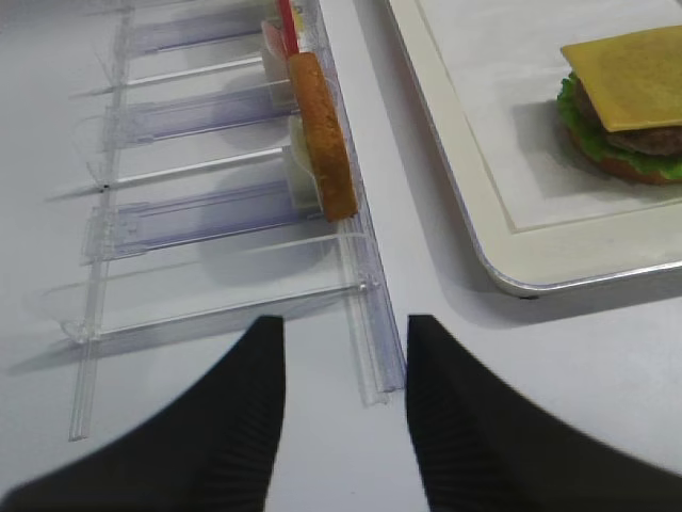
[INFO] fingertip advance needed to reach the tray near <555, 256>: 18 cm
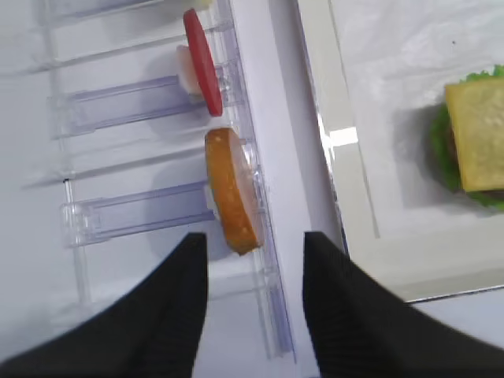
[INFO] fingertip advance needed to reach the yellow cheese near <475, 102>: 18 cm
